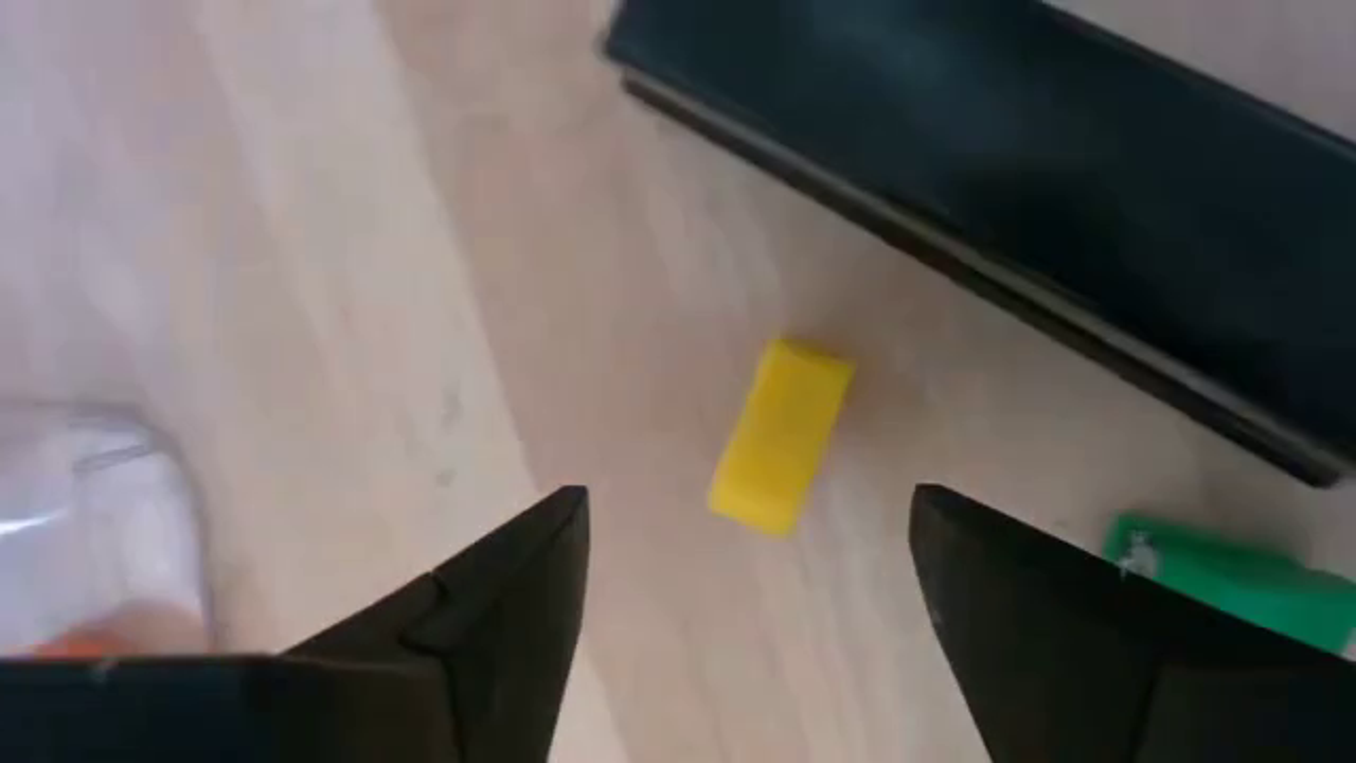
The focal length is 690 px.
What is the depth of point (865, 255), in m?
0.142
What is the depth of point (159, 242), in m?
0.179
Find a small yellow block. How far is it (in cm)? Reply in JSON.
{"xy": [778, 441], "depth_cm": 13.5}
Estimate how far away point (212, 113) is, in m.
0.167
